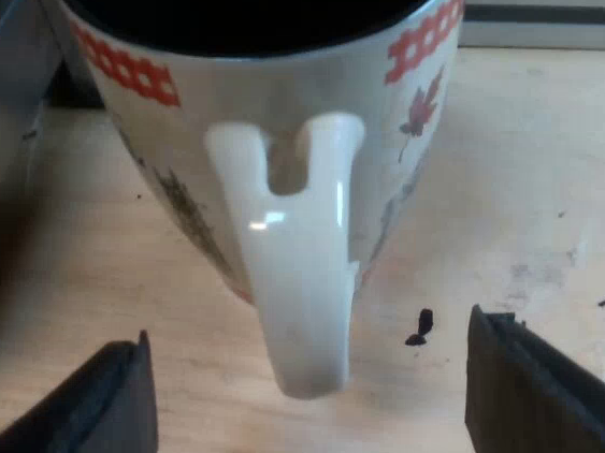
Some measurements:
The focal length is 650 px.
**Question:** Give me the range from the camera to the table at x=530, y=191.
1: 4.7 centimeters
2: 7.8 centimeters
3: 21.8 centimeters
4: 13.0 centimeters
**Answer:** 3

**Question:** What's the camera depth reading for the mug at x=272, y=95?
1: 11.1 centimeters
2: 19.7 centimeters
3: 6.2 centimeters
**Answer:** 1

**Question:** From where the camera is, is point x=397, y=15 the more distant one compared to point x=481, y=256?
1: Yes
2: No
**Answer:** 2

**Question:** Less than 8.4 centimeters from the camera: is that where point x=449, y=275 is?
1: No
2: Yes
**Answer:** 1

